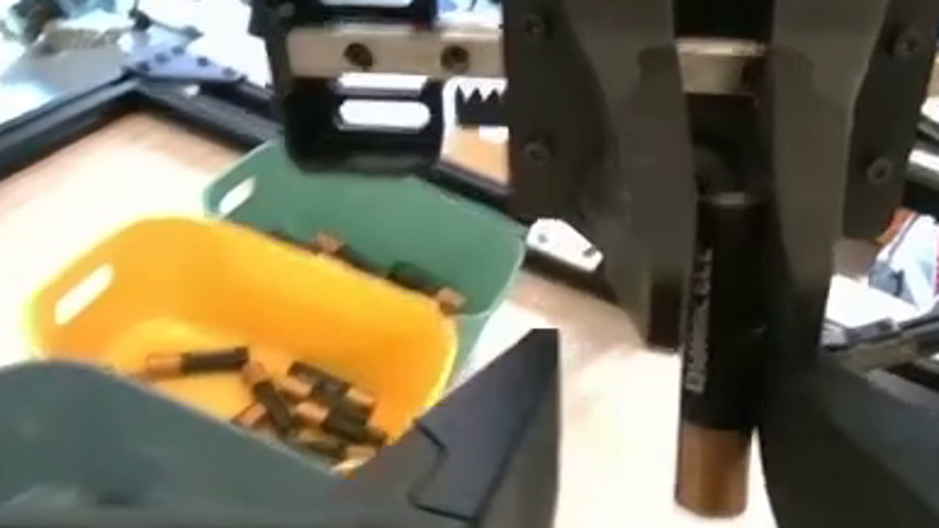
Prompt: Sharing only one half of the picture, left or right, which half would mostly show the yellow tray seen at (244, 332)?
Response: left

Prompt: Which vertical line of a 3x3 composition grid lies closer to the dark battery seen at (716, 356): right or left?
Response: right

